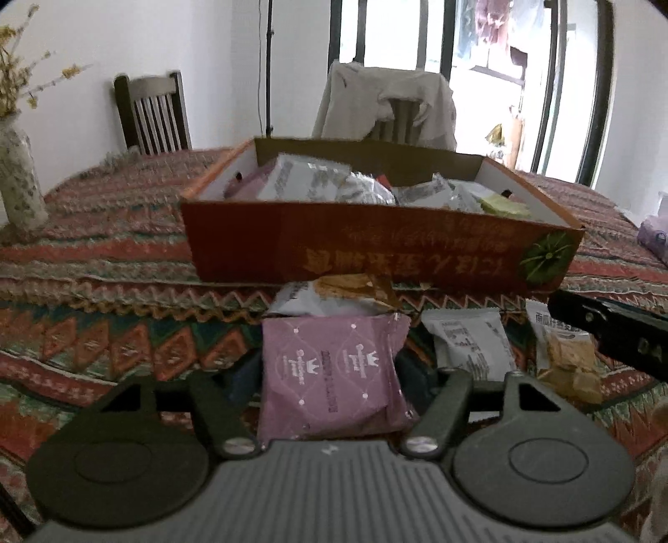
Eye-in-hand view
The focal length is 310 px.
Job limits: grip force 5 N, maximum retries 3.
Which object, the orange cardboard box at (375, 250) or the beige jacket at (388, 105), has more distance to the camera?

the beige jacket

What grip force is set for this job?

5 N

In this picture, how far from the camera is pixel (352, 238)?

20.9cm

Give me the depth of pixel (148, 242).

28.1cm

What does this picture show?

A black gripper is at a pink packet on a patterned tablecloth, with more packets nearby and an open cardboard box of packets behind them.

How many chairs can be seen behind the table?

Two chairs

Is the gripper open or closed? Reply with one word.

Open

Which of the pink snack packet at (334, 372) or the wooden chair at (152, 113) is the shorter distance from the camera?

the pink snack packet

